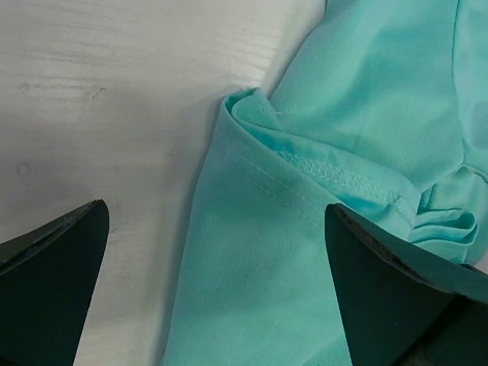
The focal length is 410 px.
For the fingertips to be even with the green cloth located at <401, 113>, the arm must advance 7.3 cm.
With the gripper as reference, the green cloth located at <401, 113> sits to the right.
